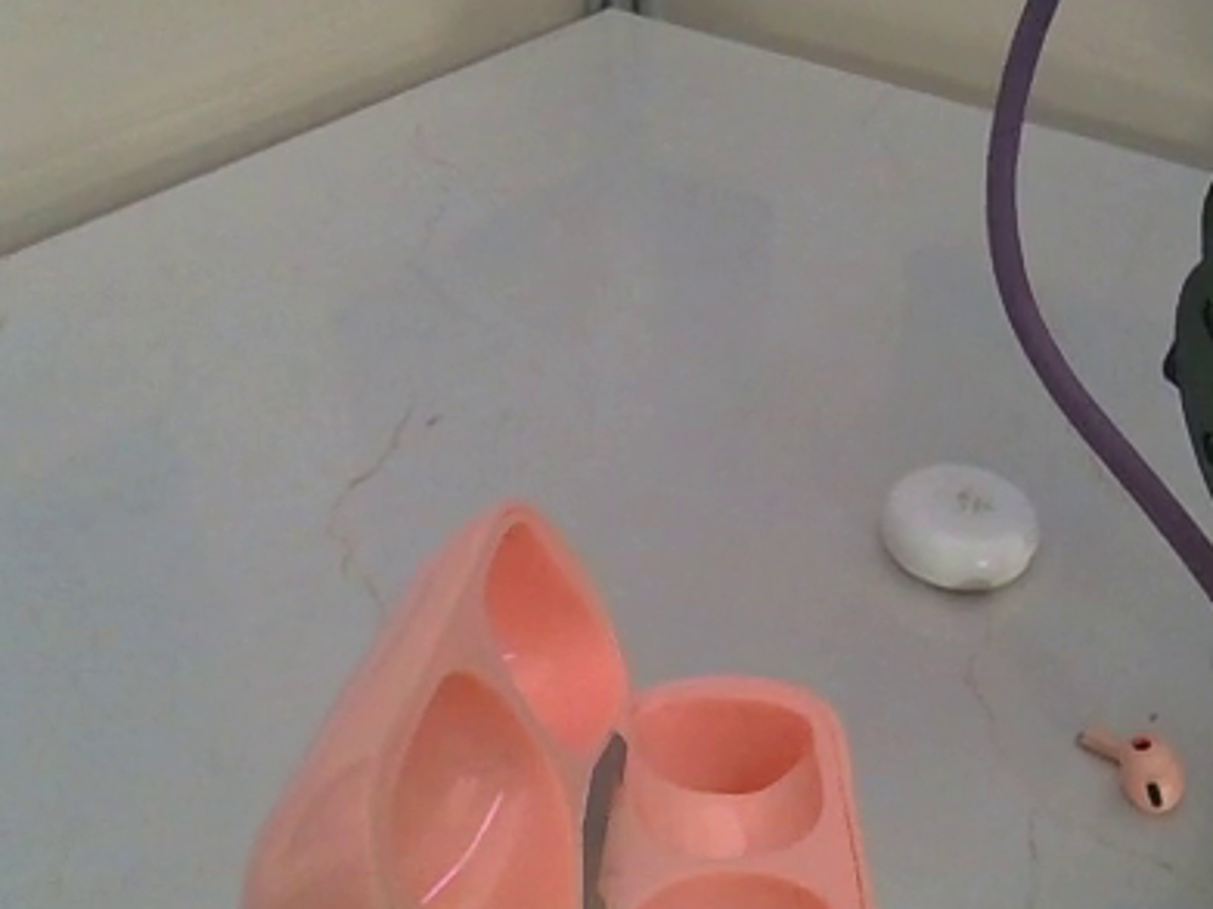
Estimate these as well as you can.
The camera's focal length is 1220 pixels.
Query: Which way should the white puck seen at 957,525 slide to get closer to the centre of the photo, right or left?
Result: Left.
Query: Using the usual image convention with the origin at the top-left corner, which has a smaller row index: the pink earbud seen at 1152,770 or the white puck seen at 957,525?
Result: The white puck.
Query: If the white puck seen at 957,525 were knocked directly away from the pink earbud seen at 1152,770, would it slide toward the right or left edge of the picture?
Result: Left.
